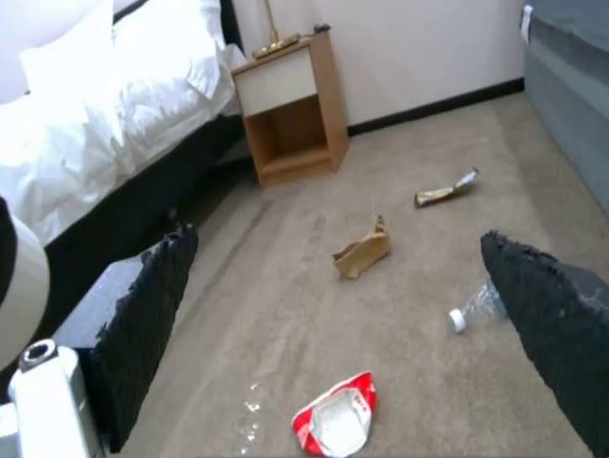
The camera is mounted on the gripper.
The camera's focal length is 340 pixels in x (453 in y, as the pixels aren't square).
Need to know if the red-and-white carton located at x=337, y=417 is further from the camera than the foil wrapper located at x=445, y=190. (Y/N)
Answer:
N.
